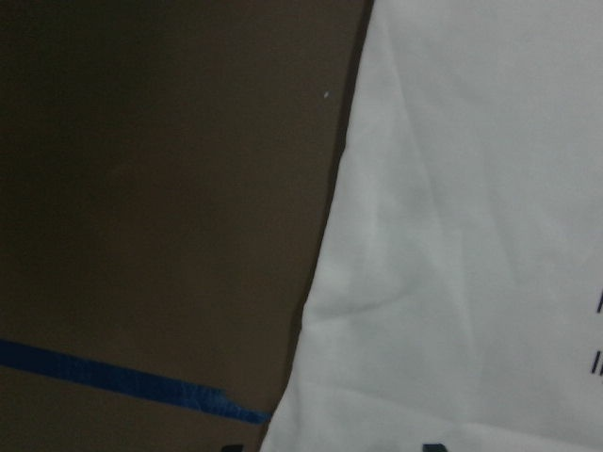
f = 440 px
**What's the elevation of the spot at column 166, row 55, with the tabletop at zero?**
Approx. 0.0 centimeters

